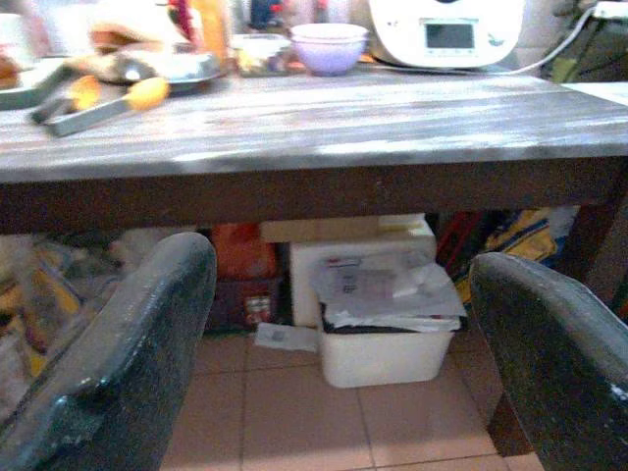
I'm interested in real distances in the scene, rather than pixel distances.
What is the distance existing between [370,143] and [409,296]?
541 millimetres

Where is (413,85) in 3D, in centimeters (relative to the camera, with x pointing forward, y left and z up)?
(65.0, -15.6, 24.1)

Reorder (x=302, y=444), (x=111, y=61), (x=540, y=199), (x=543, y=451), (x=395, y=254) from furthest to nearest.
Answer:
(x=395, y=254) → (x=302, y=444) → (x=111, y=61) → (x=540, y=199) → (x=543, y=451)

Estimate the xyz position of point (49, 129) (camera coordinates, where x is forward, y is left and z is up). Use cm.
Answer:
(42.7, 28.8, 11.3)

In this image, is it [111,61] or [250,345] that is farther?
[250,345]

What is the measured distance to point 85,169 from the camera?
0.37 metres

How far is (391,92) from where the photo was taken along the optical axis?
60.9 cm

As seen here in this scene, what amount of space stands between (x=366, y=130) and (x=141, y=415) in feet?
1.36

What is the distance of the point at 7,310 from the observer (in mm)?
1031

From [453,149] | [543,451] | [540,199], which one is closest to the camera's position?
[543,451]

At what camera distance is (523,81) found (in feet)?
2.24

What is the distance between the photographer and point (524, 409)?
0.08m

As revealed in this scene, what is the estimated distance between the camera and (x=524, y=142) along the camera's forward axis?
0.41 meters

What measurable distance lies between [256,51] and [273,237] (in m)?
0.43

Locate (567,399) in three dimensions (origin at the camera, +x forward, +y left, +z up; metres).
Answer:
(0.066, -0.041, -0.027)

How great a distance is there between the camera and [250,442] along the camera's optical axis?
86.1cm

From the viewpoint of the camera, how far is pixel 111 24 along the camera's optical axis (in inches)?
25.21

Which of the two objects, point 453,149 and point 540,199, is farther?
point 540,199

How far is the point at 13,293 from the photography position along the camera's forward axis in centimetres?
104.3

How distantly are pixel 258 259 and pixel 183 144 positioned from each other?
2.126ft

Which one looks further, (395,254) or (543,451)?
(395,254)

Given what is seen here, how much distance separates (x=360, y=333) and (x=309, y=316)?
0.906ft

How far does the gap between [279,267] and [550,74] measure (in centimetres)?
84.6
